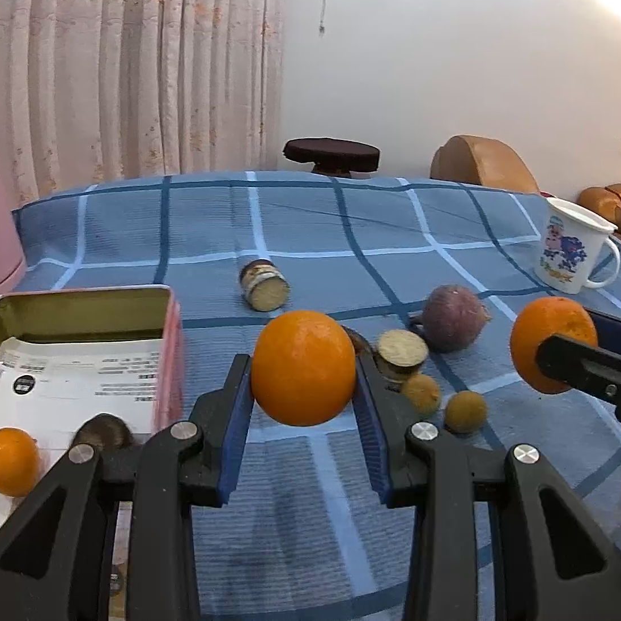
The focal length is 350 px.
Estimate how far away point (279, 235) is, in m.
0.379
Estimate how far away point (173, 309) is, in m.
0.197
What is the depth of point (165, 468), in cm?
6.3
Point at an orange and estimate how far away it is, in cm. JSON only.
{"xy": [303, 358], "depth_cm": 10.2}
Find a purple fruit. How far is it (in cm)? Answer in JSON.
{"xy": [455, 315], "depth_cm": 22.3}
